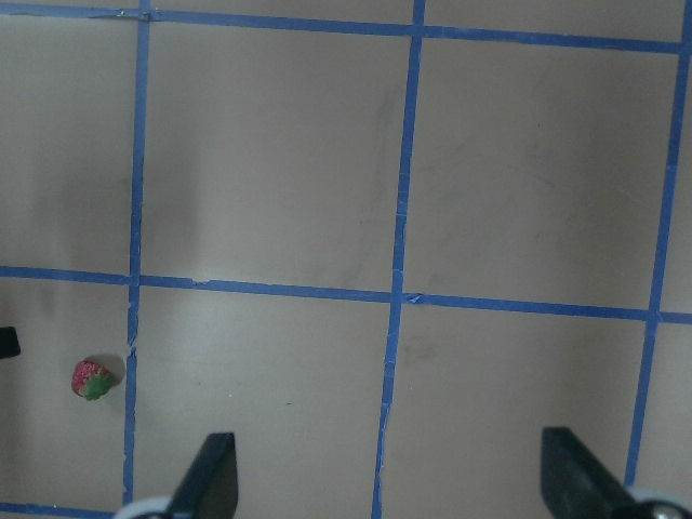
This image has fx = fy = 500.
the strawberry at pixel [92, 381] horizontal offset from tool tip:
9.7 in left
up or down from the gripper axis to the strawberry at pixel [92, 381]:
down
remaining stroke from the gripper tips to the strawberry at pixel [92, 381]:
11.2 in
